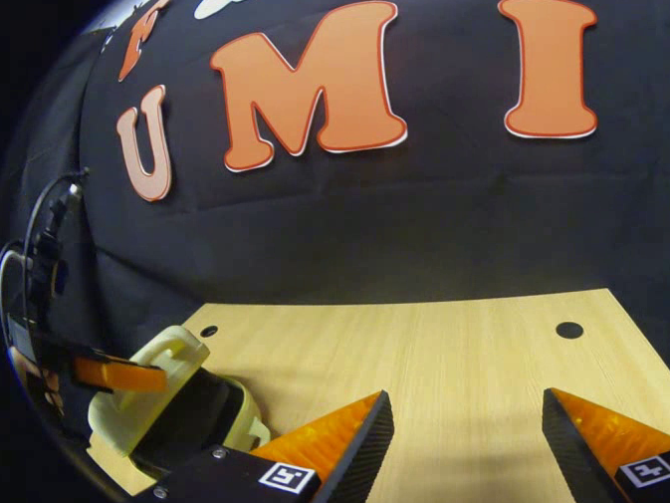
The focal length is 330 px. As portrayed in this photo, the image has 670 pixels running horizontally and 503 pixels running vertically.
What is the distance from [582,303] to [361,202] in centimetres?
49.5

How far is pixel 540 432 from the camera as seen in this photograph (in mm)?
285

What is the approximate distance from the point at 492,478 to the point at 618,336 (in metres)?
0.371

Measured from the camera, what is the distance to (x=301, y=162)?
535 millimetres

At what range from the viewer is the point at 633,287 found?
1.482ft

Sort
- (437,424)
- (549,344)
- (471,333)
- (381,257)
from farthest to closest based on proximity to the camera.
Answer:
1. (381,257)
2. (471,333)
3. (549,344)
4. (437,424)

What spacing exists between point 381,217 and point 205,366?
0.531 meters

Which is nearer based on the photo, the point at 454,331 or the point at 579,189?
the point at 579,189

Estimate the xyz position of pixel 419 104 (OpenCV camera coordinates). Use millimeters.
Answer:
(108, -253, 423)

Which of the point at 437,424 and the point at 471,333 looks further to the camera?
the point at 471,333

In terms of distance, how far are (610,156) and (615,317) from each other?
1.154 feet

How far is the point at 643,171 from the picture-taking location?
33.8cm

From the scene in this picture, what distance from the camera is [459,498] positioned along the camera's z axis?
24.3cm

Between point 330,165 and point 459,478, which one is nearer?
point 459,478

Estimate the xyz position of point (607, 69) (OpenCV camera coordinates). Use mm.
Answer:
(378, -346, 280)

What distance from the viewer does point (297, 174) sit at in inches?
21.69

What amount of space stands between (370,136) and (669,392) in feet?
2.147

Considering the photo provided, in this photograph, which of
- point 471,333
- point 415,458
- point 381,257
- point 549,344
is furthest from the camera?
point 381,257

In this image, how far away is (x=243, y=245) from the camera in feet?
2.249

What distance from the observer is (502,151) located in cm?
42.3

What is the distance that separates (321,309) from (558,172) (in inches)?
23.37

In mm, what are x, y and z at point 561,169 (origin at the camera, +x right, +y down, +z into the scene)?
(353, -160, 402)

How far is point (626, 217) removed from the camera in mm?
395
